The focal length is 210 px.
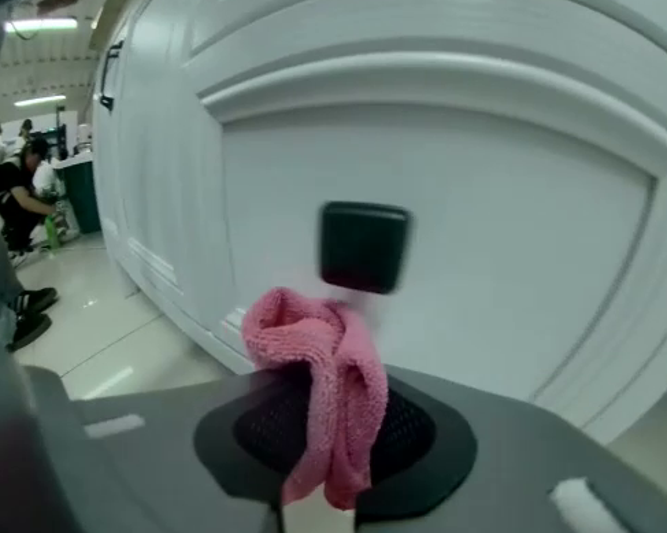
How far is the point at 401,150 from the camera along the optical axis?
74 millimetres

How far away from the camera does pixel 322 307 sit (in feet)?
0.329

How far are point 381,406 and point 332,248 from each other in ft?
0.218

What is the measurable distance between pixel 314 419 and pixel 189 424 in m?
0.049

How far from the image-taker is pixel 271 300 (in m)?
0.098

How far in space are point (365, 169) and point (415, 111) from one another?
31 millimetres

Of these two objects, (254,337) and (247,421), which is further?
(254,337)

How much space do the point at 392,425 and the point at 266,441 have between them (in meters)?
0.050

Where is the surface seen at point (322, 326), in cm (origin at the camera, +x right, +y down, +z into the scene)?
(-0.5, 2.8, 9.3)

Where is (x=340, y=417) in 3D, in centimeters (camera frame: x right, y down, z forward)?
(0.3, 6.5, 7.8)

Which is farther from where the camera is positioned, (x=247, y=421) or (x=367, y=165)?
(x=367, y=165)

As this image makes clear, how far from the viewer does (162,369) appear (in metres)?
0.257

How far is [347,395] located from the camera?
3.16 inches

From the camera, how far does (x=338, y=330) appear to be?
0.315ft

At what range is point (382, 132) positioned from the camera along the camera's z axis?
74mm

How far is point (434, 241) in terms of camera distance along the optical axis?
81mm

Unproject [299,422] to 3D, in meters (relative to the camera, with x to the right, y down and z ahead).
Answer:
(-0.015, 0.067, 0.076)

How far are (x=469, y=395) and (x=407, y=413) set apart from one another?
0.024 m

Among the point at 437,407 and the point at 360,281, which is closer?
the point at 437,407

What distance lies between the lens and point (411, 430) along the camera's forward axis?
61mm

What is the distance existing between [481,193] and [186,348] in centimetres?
40.1
